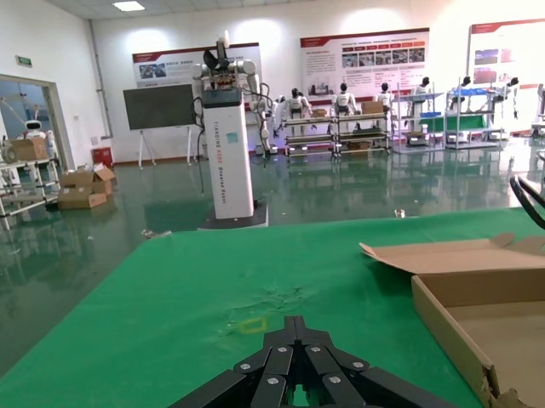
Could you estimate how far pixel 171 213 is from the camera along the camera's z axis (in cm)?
388.2

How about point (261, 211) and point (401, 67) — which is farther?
point (401, 67)

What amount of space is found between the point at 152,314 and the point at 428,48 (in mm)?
7296

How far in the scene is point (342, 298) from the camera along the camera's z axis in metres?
0.56

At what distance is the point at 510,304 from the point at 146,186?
5.10 meters

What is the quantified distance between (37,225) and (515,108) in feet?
25.77

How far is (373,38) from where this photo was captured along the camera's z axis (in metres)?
6.34

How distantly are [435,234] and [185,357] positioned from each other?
2.038ft

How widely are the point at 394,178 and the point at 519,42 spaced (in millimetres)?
4357

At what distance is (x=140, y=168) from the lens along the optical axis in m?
6.31

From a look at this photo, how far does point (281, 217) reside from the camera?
129.16 inches

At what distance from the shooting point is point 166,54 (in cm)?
650.8

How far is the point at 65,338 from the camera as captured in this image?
0.51 m

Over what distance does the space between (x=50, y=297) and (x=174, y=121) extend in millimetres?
4817

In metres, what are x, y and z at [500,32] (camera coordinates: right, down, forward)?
(4.219, -3.117, 6.059)

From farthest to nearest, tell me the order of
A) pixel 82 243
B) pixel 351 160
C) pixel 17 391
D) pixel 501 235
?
pixel 351 160 → pixel 82 243 → pixel 501 235 → pixel 17 391

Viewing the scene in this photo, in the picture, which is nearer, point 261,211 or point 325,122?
point 261,211

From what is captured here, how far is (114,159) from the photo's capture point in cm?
711.9

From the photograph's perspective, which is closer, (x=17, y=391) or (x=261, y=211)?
(x=17, y=391)

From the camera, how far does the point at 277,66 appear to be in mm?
6542

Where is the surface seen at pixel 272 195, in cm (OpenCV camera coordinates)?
(3.3, -8.7, 398.6)

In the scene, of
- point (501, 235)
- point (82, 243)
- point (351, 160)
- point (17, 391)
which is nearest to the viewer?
point (17, 391)

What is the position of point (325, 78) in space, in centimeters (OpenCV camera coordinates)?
(109.5, -244.4, 657.1)
